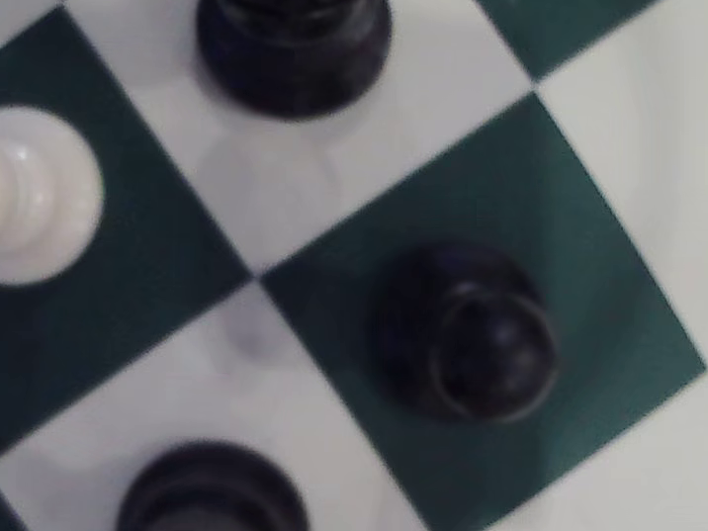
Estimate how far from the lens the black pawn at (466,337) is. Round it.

10 cm

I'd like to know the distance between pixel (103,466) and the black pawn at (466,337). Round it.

5 cm

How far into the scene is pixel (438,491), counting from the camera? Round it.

13 cm

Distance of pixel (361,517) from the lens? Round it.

13 cm

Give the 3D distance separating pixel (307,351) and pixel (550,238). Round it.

3 cm

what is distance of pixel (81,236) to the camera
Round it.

12 cm

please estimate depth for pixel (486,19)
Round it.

13 cm

